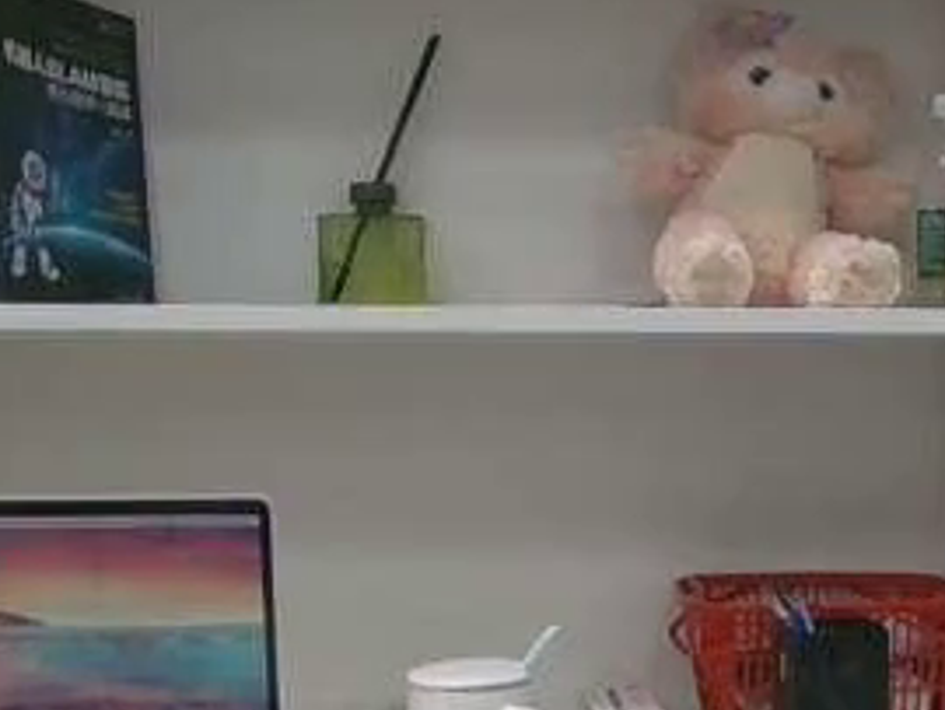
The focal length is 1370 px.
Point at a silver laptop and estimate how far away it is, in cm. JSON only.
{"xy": [50, 680], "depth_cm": 91.1}
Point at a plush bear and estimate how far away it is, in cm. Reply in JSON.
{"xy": [768, 180], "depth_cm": 111.8}
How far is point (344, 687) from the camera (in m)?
1.234
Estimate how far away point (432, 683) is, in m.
0.889
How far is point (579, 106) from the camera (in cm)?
121.2
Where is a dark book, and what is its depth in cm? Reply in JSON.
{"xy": [50, 64], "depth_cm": 106.3}
